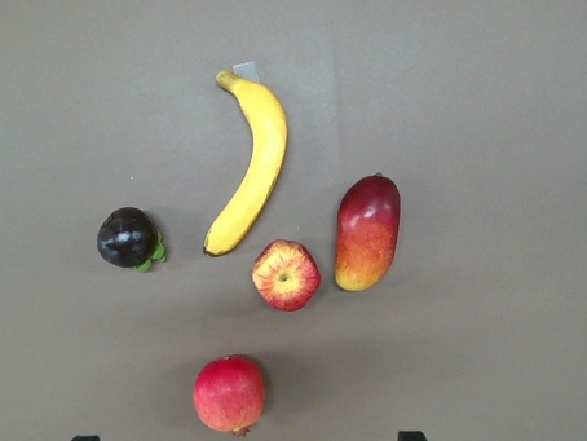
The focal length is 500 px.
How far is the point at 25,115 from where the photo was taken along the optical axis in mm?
535

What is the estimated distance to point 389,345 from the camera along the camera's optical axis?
1.843 ft

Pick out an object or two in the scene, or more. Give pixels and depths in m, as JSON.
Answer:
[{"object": "banana", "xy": [252, 166], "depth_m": 0.513}, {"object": "apple", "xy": [286, 276], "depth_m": 0.494}]

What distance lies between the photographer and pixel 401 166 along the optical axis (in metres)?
0.545

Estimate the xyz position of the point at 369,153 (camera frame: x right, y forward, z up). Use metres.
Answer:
(0.081, 0.544, 0.071)

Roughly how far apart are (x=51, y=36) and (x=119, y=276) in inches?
10.29

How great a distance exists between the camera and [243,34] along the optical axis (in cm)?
53.2

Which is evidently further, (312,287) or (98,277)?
(98,277)

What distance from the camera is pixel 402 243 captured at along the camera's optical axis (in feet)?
1.812

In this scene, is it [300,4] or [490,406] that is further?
[490,406]

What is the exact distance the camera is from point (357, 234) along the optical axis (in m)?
0.499

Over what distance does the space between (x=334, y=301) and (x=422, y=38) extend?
294 millimetres

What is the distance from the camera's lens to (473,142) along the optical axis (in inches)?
21.41

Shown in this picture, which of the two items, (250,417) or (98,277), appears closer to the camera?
(250,417)

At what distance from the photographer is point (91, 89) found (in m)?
0.534

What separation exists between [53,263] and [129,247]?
0.116 meters

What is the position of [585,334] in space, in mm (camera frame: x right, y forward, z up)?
(331, 562, -129)

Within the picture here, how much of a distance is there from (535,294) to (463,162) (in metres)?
0.170
